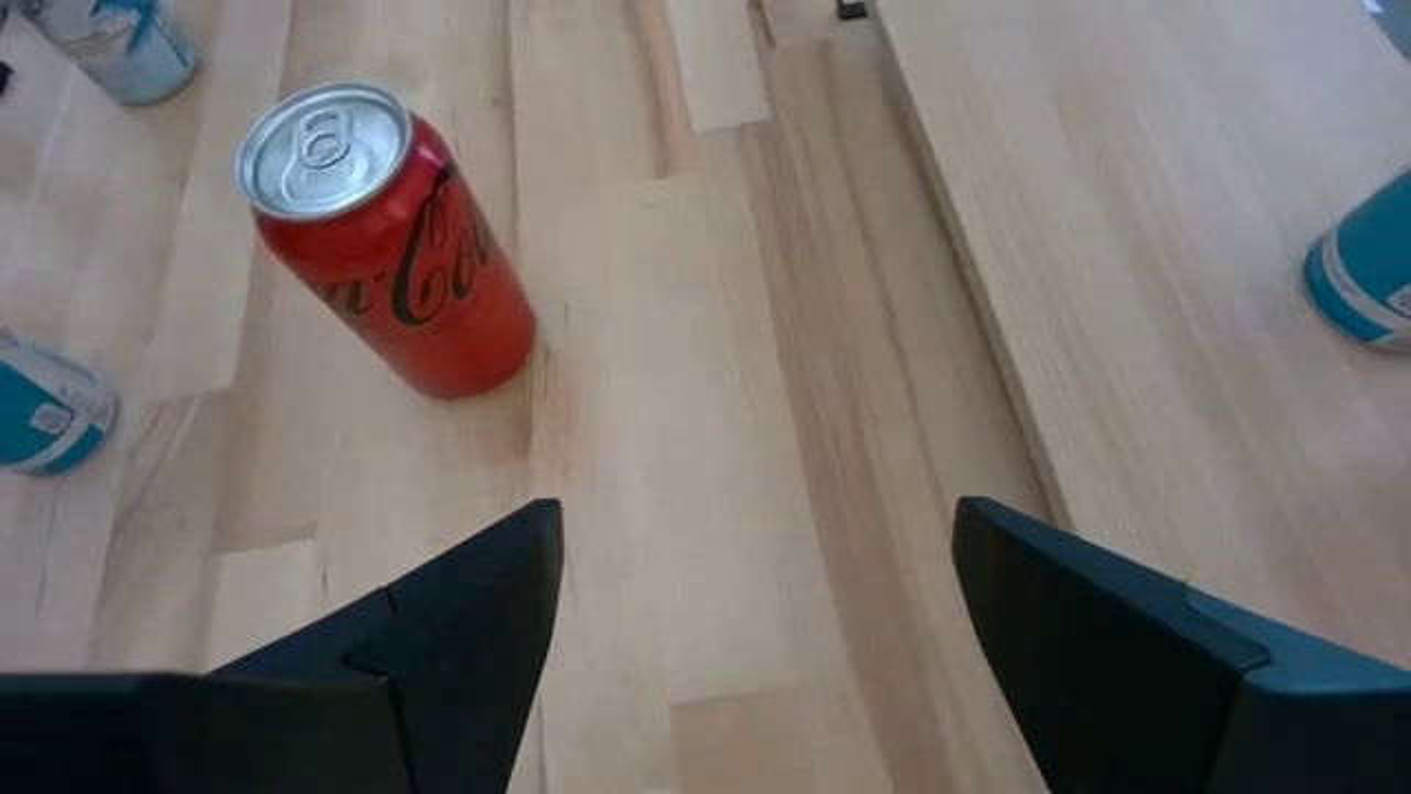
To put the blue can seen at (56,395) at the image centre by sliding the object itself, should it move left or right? Right
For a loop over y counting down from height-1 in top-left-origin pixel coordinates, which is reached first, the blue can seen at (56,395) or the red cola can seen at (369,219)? The blue can
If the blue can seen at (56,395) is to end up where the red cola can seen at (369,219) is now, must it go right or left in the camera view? Right
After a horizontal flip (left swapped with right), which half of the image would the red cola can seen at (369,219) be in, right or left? Right
